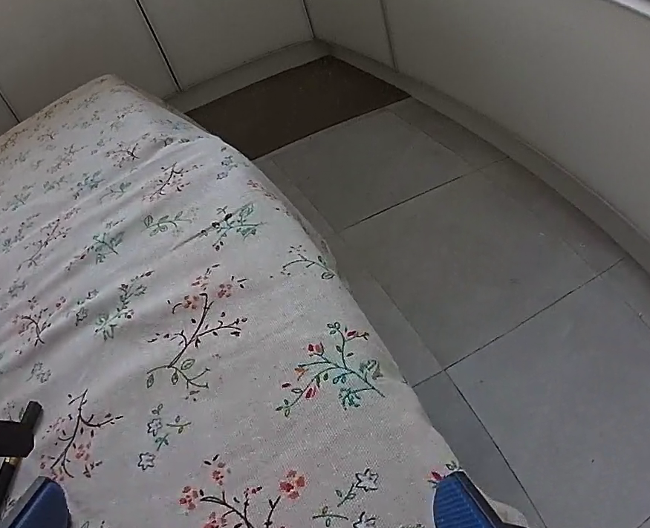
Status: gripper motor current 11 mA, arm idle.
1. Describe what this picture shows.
A surface covered in white fabric with a floral print stands beside a grey tiled floor and pale walls, with blue gripper tips at the bottom edge.
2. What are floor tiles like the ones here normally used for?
They are used to cover a floor with a hard surface that is easy to clean.
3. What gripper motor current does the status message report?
11 mA
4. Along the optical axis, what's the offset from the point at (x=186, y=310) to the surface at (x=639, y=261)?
31.9 cm.
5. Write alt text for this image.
Floral fabric-covered surface next to a grey tiled floor in the corner of a room.
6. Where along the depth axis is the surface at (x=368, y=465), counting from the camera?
16.4 cm.
